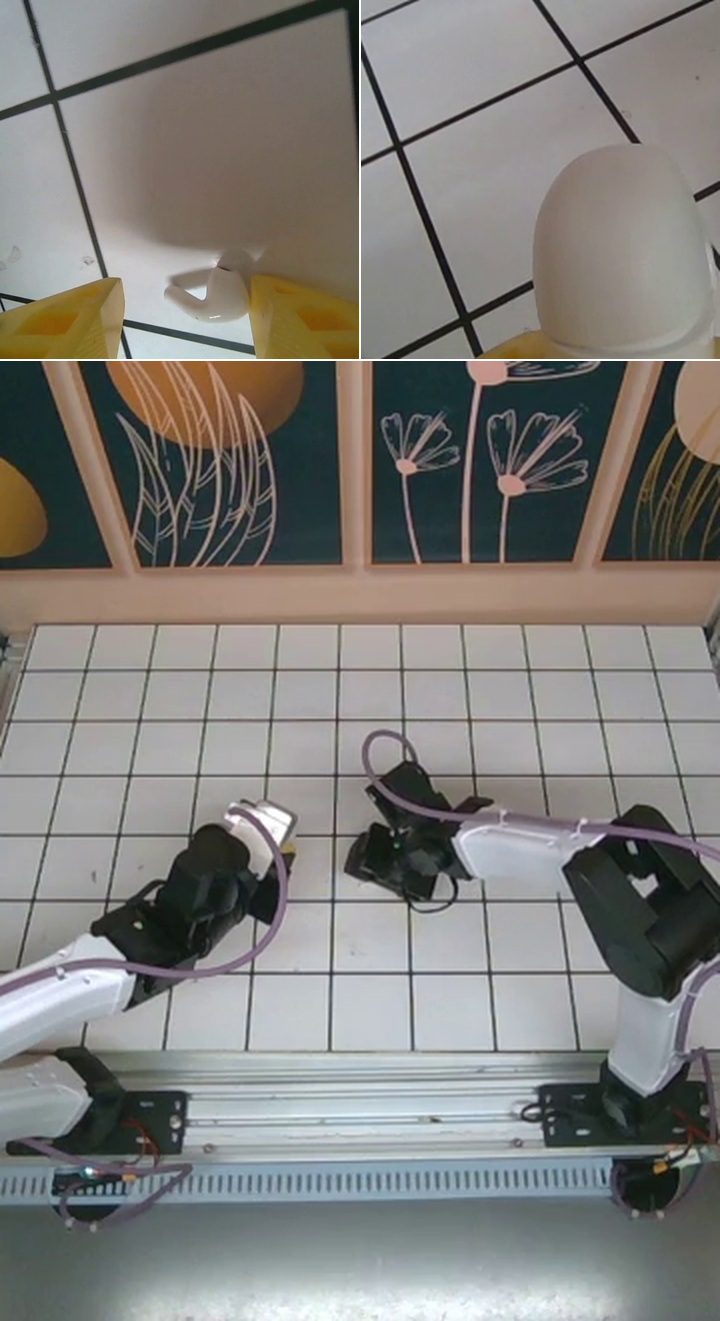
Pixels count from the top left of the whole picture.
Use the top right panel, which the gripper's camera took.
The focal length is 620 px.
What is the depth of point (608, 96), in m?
0.30
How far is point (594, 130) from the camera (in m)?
0.29
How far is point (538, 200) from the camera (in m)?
0.27
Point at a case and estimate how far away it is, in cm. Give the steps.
Pixel: (622, 261)
Endpoints: (537, 316), (714, 291)
Apparent size = sqrt((714 - 537)**2 + (316 - 291)**2) = 179 px
Physical size ~ 2.0 cm
Distance = focal length * physical size / apparent size = 620 * 2.0 / 179 = 6.9 cm
